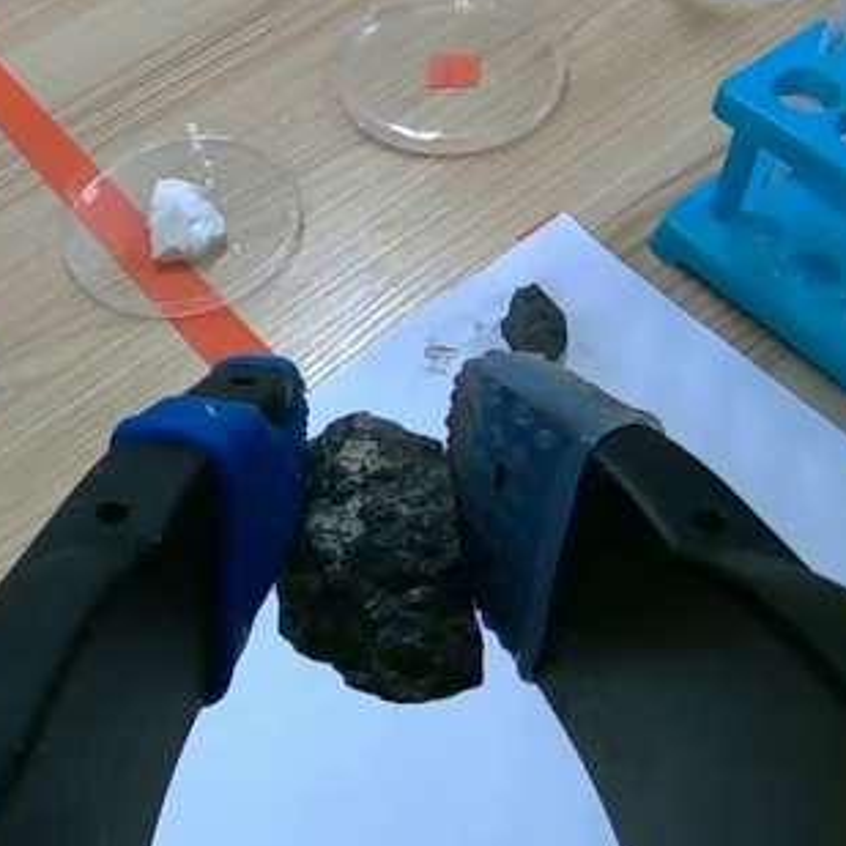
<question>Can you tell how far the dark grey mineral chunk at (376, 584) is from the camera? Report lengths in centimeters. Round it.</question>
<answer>The dark grey mineral chunk at (376, 584) lies at roughly 13 cm from the camera.</answer>
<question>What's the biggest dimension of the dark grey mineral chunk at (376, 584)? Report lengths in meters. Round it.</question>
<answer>In real life, the dark grey mineral chunk at (376, 584) is about 0.04 m long.</answer>
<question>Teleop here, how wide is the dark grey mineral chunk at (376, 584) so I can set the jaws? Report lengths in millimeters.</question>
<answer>The breadth of the dark grey mineral chunk at (376, 584) is about 22 mm.</answer>
